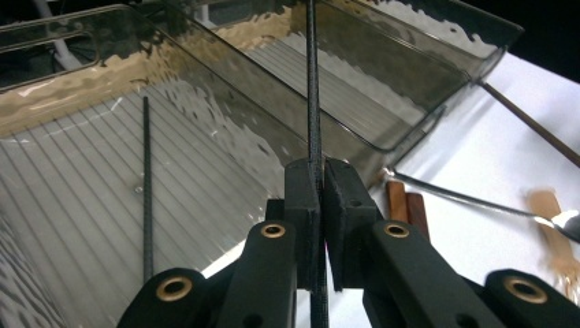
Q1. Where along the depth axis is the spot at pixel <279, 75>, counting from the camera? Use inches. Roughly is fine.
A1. 14

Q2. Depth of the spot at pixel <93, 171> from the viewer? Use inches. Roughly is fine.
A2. 9

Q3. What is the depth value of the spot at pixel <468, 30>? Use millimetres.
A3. 399

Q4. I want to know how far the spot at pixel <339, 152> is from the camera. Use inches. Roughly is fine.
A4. 8

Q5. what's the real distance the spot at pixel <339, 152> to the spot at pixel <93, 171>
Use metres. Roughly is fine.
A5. 0.19

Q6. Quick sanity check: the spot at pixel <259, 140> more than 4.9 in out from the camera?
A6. yes

